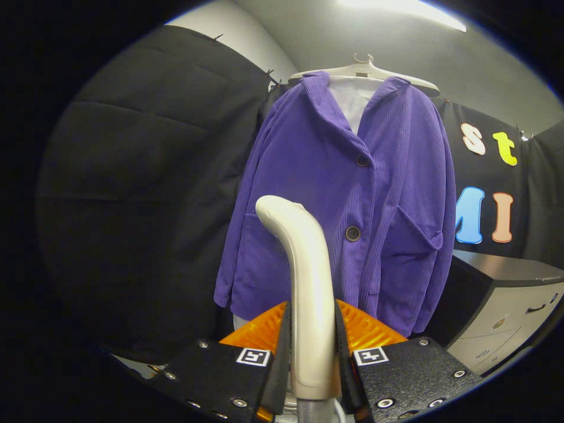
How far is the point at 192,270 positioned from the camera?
0.750 m

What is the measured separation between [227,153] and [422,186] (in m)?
0.829

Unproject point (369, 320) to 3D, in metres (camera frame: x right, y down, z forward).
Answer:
(0.052, 0.079, 0.093)

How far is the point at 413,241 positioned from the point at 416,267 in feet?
0.160

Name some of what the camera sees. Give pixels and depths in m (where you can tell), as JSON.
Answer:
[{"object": "white hanger", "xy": [364, 72]}, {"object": "white garment", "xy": [352, 100], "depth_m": 0.306}, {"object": "purple corduroy jacket", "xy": [377, 194], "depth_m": 0.235}, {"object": "grey drawer cabinet", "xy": [509, 311]}, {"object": "garment steamer", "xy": [306, 282], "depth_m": 0.122}]

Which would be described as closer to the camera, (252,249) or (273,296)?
(273,296)

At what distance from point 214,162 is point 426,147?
80.2 cm

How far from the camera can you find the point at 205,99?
0.715 m

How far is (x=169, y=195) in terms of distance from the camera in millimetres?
685

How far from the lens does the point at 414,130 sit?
0.240 meters

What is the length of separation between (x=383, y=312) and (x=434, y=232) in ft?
0.512

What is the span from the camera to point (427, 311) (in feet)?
0.675

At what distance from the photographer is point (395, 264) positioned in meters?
0.216

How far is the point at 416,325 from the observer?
0.208 meters

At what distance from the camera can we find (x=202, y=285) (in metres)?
0.773

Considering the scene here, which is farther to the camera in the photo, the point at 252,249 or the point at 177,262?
the point at 177,262

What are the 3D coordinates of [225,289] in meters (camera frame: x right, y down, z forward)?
(-0.105, 0.155, 0.305)

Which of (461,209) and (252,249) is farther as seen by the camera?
(461,209)
